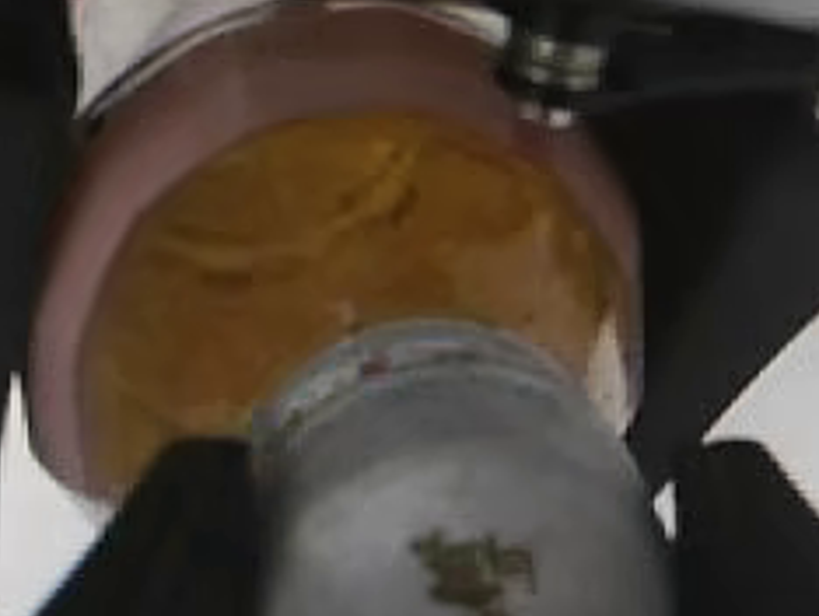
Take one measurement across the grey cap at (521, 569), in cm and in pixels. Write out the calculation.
True size ≈ 2.5 cm
Endpoints: (268, 577), (667, 565)
Size in the image = √((667 - 268)² + (577 - 565)²) = 399 px
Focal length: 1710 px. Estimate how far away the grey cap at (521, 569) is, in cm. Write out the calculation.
Depth = focal length · true size / size in the image = 1710 · 2.5 / 399 = 10.7 cm
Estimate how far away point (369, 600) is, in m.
0.105
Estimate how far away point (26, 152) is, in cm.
13.7
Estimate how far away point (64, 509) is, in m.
0.333
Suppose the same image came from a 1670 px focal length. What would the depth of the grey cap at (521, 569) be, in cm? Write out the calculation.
Depth = focal length · true size / size in the image = 1670 · 2.5 / 399 = 10.5 cm
